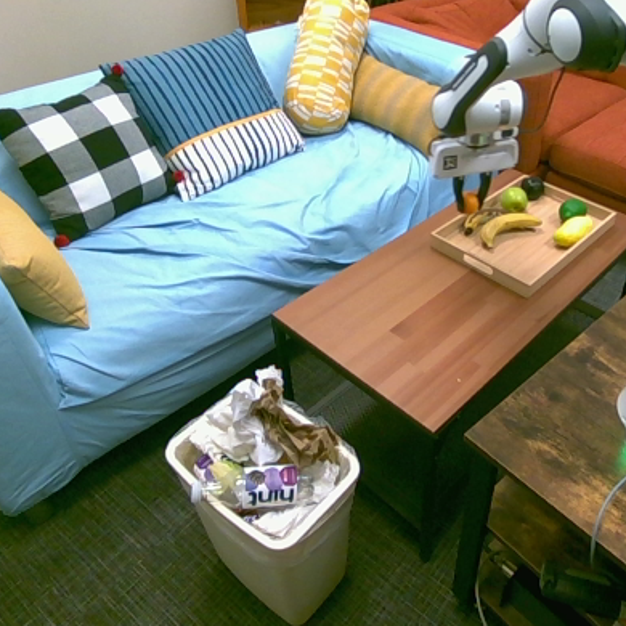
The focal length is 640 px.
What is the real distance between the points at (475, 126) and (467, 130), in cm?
1.7
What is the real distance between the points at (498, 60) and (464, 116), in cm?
14.9
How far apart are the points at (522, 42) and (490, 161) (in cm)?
40.0
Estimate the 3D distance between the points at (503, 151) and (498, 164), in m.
0.030
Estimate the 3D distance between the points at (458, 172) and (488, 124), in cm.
18.8
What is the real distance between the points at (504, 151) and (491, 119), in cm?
20.1
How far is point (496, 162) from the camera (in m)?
1.383
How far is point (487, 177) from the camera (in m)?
1.402
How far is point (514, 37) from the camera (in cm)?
101.2
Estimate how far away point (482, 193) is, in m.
1.422
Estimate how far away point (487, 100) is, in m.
1.177
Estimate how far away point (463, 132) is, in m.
1.186
